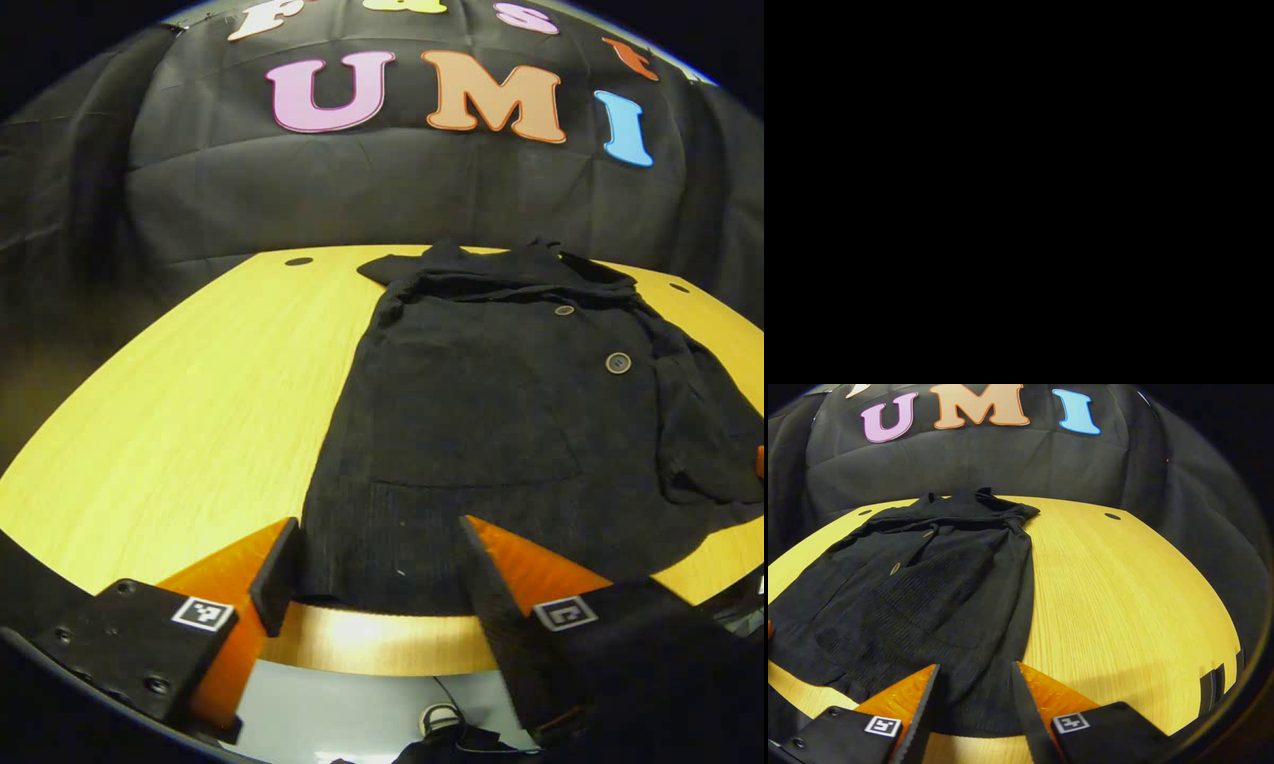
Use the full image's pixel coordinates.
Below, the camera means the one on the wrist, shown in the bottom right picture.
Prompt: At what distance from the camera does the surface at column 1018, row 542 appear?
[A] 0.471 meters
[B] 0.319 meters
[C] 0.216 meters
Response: B

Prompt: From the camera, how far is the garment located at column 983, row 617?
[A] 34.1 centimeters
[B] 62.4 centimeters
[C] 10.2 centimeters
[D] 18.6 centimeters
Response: D

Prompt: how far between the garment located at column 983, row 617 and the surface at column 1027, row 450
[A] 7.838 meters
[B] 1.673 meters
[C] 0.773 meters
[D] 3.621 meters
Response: C

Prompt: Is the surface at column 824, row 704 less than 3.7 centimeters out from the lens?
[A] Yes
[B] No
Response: B

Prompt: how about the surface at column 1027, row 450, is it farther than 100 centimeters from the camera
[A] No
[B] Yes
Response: A

